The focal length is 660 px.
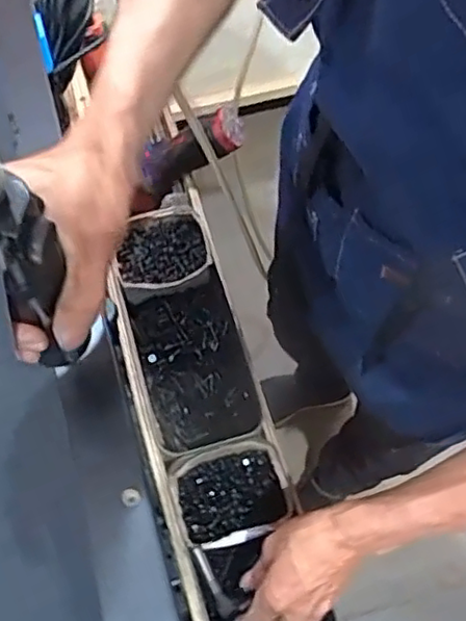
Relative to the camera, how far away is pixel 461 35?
1.000 feet

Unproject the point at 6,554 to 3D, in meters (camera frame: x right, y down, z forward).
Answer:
(-0.186, 0.201, 0.521)

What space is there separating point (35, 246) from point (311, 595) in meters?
0.43

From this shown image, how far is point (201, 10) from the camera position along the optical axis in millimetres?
410

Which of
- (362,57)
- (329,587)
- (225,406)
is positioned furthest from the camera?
(225,406)

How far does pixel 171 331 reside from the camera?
817 millimetres

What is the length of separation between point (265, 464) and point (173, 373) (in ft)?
0.53

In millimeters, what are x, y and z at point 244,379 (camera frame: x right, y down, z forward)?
(14, 85, 814)

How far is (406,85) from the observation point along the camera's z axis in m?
0.35

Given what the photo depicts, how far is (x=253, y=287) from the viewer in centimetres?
153.1

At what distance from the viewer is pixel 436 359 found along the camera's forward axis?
2.036 ft

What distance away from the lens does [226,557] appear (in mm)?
708

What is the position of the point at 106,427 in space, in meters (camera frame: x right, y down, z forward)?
(-0.091, 0.084, 0.468)

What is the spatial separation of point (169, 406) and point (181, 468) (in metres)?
0.11

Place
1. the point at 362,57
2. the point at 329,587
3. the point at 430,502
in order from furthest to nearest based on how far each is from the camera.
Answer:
the point at 329,587 → the point at 430,502 → the point at 362,57

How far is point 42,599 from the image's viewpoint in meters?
0.50

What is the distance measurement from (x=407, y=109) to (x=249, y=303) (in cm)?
116.2

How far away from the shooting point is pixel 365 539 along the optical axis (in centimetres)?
54.3

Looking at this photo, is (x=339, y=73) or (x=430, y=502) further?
(x=430, y=502)

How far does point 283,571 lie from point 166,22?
0.43 m

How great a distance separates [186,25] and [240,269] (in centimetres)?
114.0

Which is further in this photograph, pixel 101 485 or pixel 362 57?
pixel 101 485

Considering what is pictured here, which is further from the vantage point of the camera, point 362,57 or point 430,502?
point 430,502
